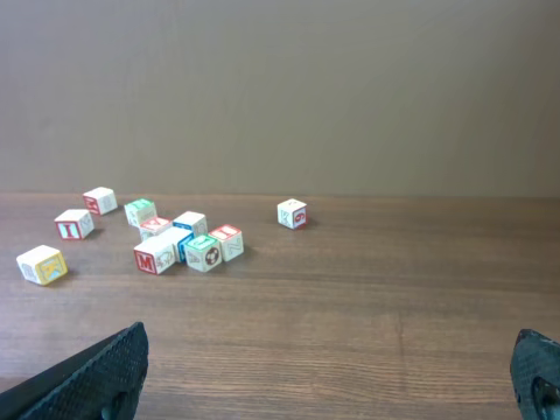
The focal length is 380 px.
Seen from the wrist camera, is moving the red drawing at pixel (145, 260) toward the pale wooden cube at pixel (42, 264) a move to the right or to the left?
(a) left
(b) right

(a) left

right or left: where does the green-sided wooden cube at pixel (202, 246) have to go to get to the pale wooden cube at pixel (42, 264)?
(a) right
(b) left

(b) left

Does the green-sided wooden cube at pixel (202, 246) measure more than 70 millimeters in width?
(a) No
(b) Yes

(a) No

